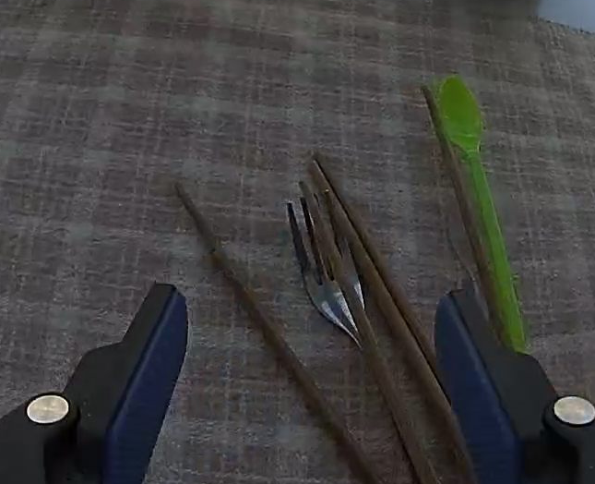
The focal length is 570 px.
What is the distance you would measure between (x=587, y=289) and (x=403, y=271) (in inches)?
4.01

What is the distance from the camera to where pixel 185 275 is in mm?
241

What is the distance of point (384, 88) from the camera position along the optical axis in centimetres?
30.1

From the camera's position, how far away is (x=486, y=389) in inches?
3.48

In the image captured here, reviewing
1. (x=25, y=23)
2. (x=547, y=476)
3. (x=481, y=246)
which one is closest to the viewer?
(x=547, y=476)

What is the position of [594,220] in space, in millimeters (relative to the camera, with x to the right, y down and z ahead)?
(164, -8, 285)

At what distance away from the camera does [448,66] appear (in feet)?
1.036

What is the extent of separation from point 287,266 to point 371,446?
8.6 cm

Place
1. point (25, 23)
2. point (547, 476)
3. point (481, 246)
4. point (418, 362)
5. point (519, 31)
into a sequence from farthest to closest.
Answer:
point (519, 31), point (25, 23), point (481, 246), point (418, 362), point (547, 476)

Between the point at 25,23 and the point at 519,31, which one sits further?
the point at 519,31

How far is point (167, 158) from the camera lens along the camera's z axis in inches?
10.36

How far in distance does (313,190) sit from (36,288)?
5.28 inches

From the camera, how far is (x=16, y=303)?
0.223 metres

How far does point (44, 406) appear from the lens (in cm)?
7.9

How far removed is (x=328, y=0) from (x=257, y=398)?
0.772 ft

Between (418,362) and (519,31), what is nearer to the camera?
(418,362)

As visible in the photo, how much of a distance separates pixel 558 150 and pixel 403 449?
0.192 meters

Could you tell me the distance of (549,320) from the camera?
0.841 feet

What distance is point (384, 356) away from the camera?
0.767 feet

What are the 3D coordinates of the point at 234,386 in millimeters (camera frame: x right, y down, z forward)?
(-25, 59, 225)

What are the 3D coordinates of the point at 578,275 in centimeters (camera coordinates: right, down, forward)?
(14.5, 2.1, 27.0)

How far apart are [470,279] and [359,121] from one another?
0.099 meters

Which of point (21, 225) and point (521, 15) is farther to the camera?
point (521, 15)
